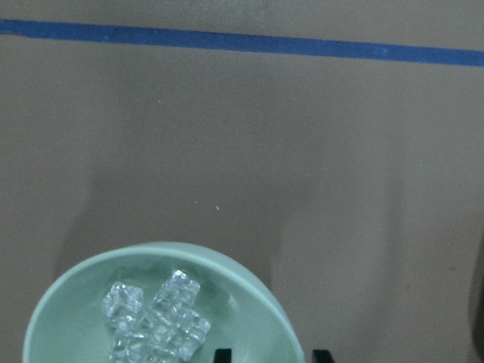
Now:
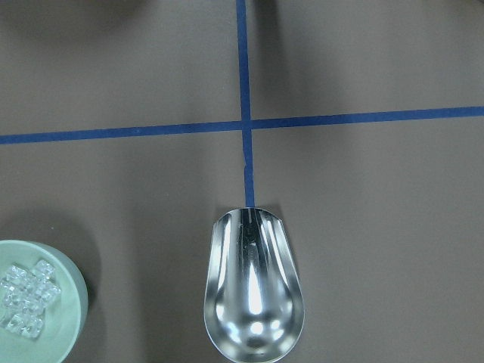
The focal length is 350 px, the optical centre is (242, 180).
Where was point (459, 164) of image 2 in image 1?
out of view
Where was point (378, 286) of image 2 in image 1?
out of view
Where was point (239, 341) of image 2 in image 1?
out of view
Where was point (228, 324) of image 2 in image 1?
out of view
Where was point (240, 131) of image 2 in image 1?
out of view
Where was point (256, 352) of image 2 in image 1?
out of view
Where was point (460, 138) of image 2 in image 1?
out of view
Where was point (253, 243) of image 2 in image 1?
out of view
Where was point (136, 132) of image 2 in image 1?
[383, 53]
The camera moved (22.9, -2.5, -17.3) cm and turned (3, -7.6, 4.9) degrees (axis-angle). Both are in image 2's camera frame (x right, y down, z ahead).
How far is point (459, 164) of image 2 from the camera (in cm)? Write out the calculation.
Same point in image 1: out of view, so can't triangulate
Depth ≈ 37.1 cm
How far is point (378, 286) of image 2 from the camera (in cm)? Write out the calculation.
Same point in image 1: out of view, so can't triangulate
Depth ≈ 37.4 cm
